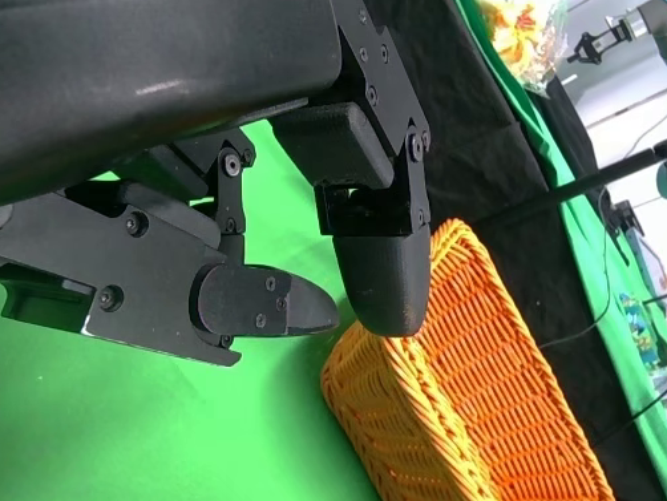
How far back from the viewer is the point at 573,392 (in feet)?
2.900

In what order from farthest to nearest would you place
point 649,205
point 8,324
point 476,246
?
1. point 649,205
2. point 476,246
3. point 8,324

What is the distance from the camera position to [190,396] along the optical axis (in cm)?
25.4

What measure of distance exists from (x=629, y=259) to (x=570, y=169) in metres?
0.443

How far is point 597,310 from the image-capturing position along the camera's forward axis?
82.8 centimetres

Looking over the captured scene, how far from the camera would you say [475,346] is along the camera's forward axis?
430 mm

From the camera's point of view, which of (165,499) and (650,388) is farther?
(650,388)

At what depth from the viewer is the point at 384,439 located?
302mm

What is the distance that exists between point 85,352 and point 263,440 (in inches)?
4.11

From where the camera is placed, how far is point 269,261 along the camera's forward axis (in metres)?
0.333

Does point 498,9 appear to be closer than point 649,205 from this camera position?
Yes

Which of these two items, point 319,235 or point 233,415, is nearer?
point 233,415

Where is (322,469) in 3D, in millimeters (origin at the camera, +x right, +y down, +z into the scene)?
(-6, 126, 303)

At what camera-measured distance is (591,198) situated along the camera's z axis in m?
0.988

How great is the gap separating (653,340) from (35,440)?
1.010 meters

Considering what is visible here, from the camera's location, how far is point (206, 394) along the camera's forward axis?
262 millimetres

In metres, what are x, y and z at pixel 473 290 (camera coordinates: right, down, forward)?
(0.115, 0.033, 0.425)

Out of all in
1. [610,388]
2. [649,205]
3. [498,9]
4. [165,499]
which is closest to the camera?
[165,499]

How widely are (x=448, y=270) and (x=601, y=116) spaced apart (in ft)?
4.733

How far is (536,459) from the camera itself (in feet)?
1.418

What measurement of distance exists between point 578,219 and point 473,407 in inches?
20.47

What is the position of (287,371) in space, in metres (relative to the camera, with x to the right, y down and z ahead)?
(-0.027, 0.071, 0.311)
